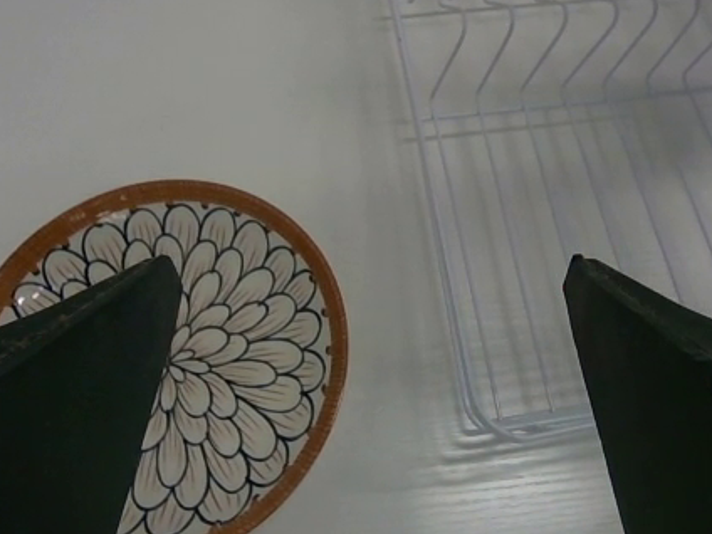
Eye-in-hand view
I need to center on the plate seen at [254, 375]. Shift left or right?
From what I can see, left.
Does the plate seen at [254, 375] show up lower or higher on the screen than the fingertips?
The plate seen at [254, 375] is lower in the frame.
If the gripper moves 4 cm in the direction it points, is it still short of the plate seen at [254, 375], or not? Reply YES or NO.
YES
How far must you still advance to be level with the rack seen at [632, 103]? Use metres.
Estimated 0.273 m.
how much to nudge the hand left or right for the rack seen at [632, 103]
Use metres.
Best guess: 0.179 m to the right.
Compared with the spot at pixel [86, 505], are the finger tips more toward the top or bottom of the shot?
The finger tips are closer to the top edge than the spot at pixel [86, 505].
